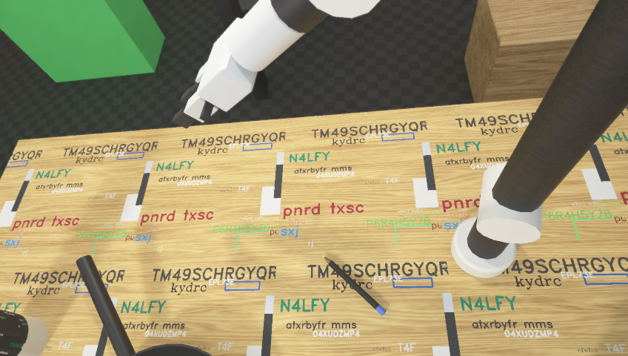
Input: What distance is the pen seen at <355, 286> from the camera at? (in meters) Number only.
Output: 0.570
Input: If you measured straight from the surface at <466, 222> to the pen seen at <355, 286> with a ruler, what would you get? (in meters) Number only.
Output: 0.184
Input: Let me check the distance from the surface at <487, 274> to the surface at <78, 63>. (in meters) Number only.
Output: 2.407
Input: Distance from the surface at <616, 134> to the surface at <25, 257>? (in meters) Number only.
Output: 1.018
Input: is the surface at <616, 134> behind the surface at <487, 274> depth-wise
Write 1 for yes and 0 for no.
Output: 1
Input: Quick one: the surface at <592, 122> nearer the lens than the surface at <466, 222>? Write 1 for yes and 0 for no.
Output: 1
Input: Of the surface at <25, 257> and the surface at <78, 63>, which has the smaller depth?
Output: surface at <25, 257>
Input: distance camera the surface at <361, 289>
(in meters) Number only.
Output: 0.567
